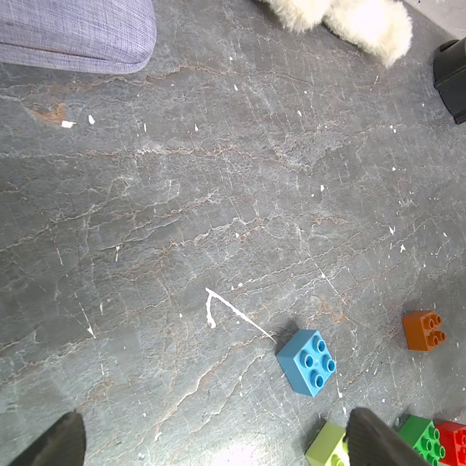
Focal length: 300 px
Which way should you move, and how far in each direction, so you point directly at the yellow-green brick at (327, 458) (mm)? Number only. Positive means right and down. [78, 125]
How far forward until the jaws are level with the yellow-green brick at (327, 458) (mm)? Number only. 69
